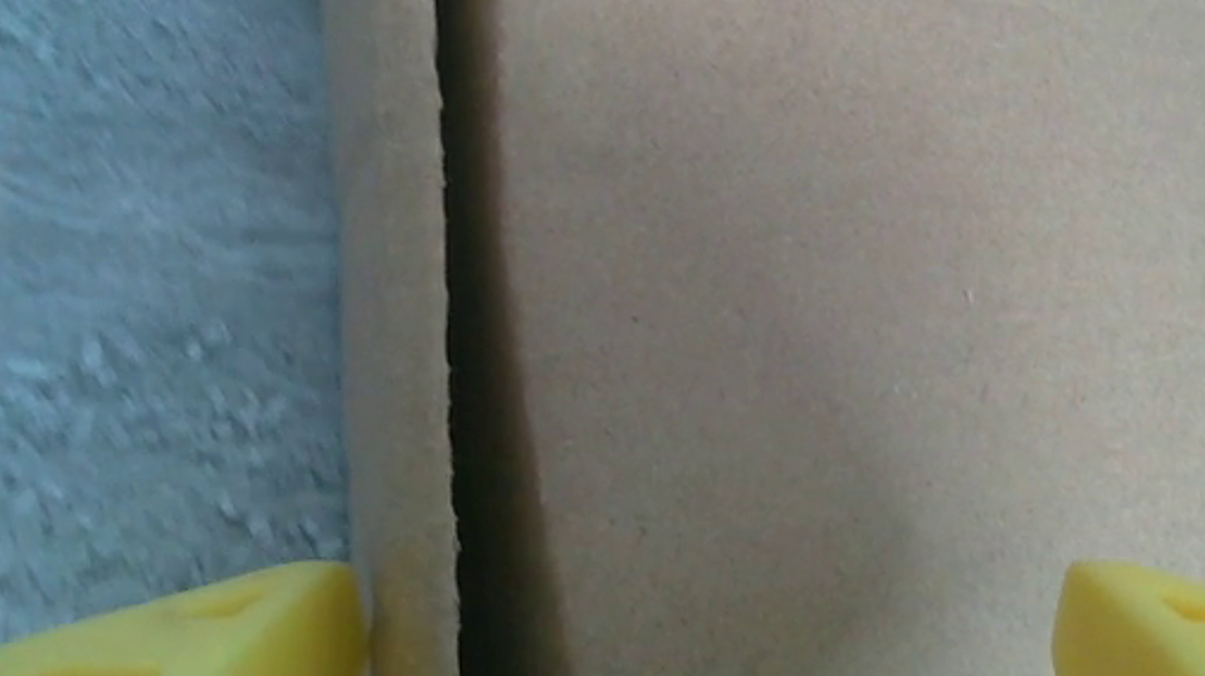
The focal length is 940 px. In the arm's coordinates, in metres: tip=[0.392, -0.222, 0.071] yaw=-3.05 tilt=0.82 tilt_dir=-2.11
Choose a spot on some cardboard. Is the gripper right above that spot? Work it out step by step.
Cardboard: at (956, 184)
Going straight down, the gripper lands at: (656, 599)
Error right in the picture: about 0.048 m
Error up in the picture: about 0.053 m
Picture right, in the arm's axes = (cos(yaw), sin(yaw)) = (cos(-3.05), sin(-3.05)) = (-0.996, -0.091)
Picture up, in the arm's axes = (-sin(yaw), cos(yaw)) = (0.091, -0.996)
Move = error right * picture right + error up * picture up = 0.048 * (-0.996, -0.091) + 0.053 * (0.091, -0.996) = (-0.043, -0.057) m
Goal = tip + move = (0.392, -0.222) + (-0.043, -0.057) = (0.349, -0.279) m
Length of the move = sqrt((-0.043)^2 + (-0.057)^2) = 0.071 m
Lined up (within 0.02 m)? 0.071 >= 0.02, so no
